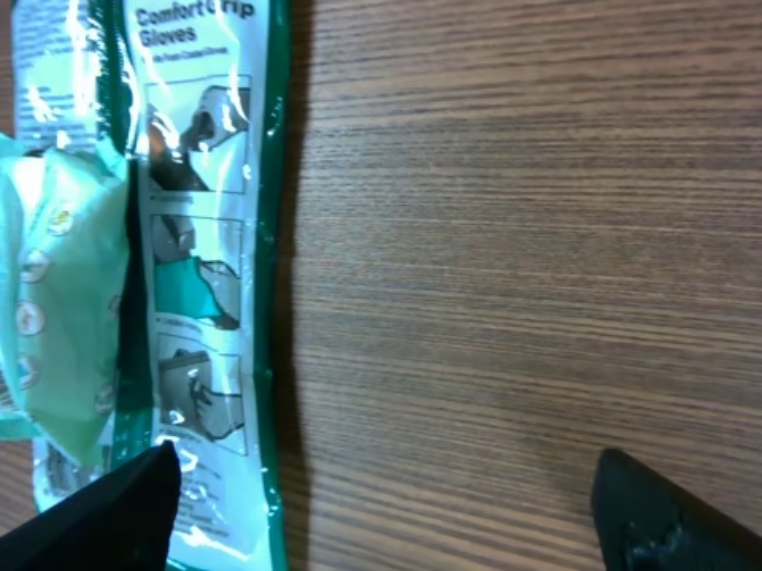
fingertip aim correction toward the pale green packet at pixel (38, 222) - 12.2 cm left / 1.7 cm up.
the pale green packet at pixel (38, 222) approach-axis distance ahead of gripper - 9.9 cm.
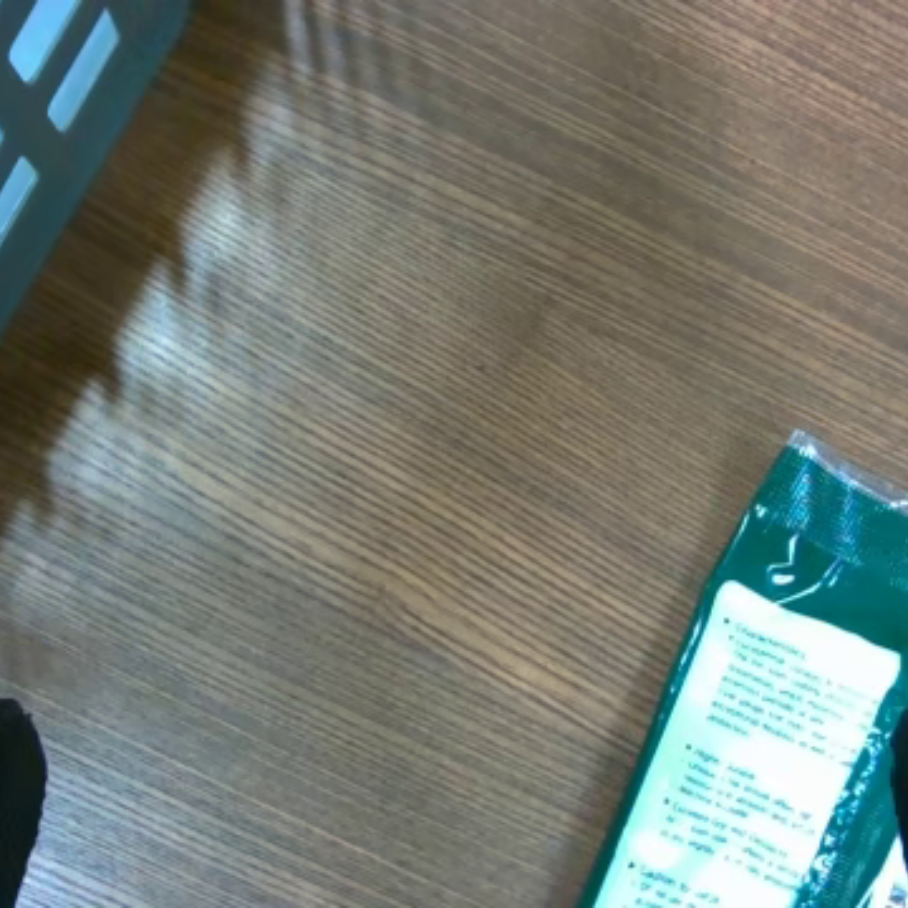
the packet at pixel (873, 604) approach-axis distance ahead of gripper - 11.8 cm.
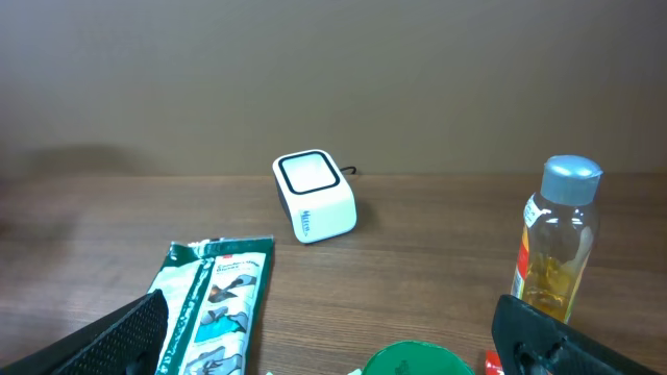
the pale green packet at pixel (212, 279) approach-axis distance ahead of gripper - 22.8 cm.
